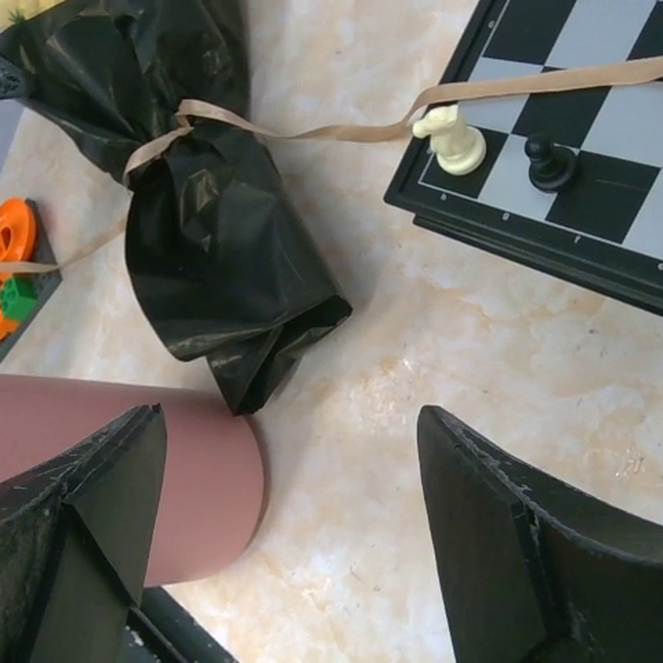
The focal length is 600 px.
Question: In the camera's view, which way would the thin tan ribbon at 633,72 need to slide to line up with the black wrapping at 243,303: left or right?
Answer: Left

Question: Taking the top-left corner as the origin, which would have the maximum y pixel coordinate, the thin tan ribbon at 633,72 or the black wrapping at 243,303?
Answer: The black wrapping

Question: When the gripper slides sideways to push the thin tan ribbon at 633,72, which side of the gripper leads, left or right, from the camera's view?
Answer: Right

